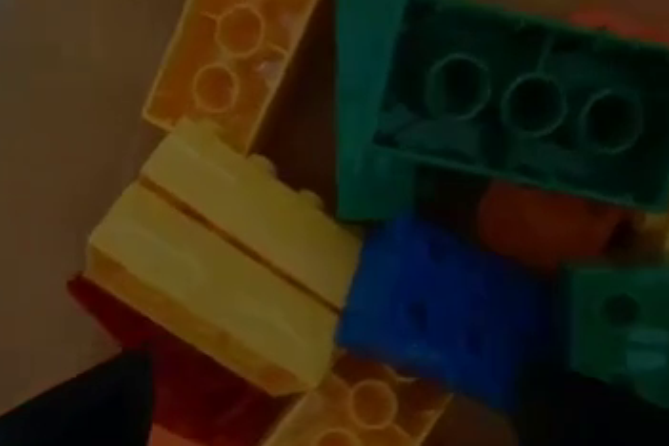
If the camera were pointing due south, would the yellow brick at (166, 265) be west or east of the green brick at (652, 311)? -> east
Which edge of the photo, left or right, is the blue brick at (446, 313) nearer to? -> right
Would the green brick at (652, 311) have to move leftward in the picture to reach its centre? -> yes
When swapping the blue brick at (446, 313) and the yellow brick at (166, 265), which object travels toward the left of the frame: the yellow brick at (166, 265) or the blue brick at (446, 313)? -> the blue brick
